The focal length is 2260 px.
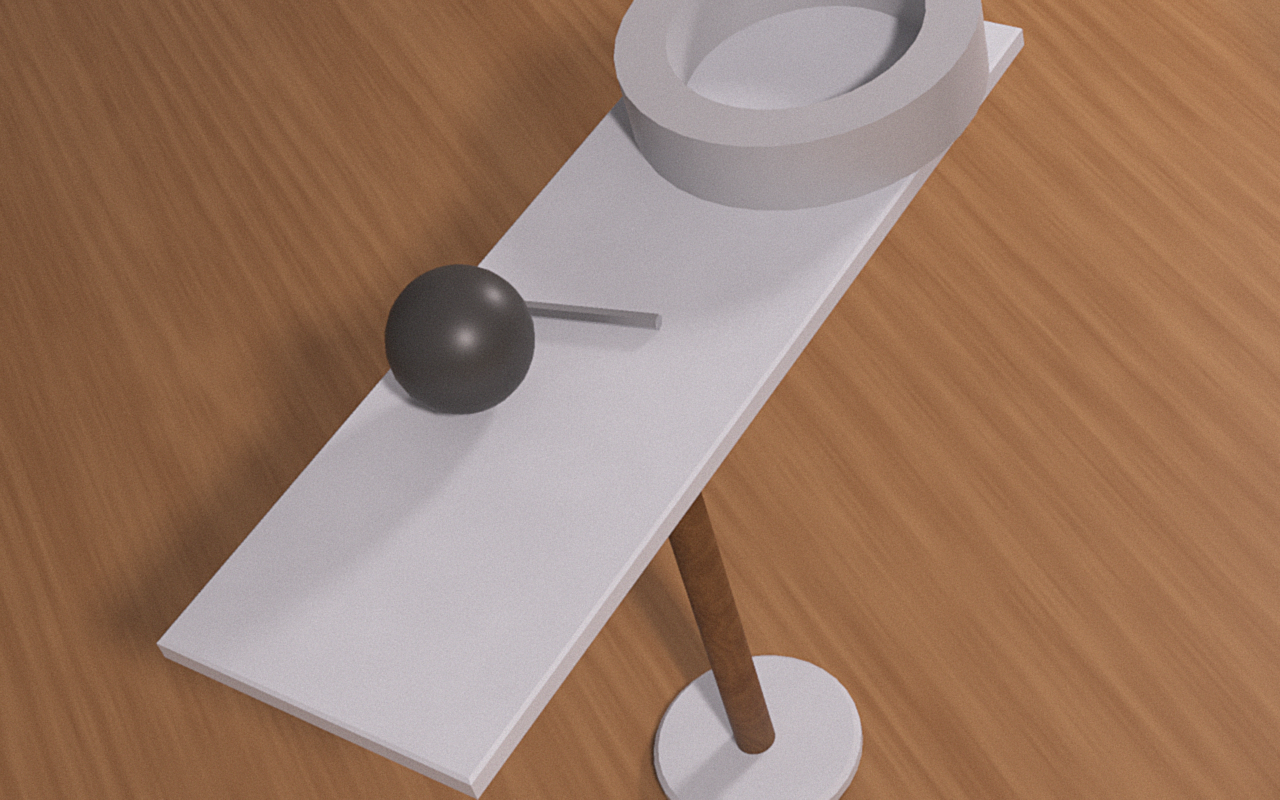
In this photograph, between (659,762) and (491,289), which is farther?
(659,762)

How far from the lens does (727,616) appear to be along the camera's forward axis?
0.710 m

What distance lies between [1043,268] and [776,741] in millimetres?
245

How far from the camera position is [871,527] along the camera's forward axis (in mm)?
829

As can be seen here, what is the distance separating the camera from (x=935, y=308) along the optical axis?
898mm

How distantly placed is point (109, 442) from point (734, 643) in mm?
348

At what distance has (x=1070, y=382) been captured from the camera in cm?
85.6

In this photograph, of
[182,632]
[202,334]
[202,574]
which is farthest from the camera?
[202,334]

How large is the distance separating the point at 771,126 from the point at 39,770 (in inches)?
15.69

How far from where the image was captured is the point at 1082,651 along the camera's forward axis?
772 millimetres

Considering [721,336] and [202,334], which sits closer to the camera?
[721,336]

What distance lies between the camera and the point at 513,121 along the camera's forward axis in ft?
3.407

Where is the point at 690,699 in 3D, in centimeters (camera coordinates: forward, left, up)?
(78.4, -1.8, -10.4)

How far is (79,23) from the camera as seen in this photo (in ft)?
3.849

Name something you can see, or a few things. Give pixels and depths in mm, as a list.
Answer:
- ball (459, 339): 577 mm

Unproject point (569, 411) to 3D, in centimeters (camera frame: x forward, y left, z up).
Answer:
(59.8, 1.9, -0.3)

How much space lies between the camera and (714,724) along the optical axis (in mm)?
775

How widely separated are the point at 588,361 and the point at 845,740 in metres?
0.212
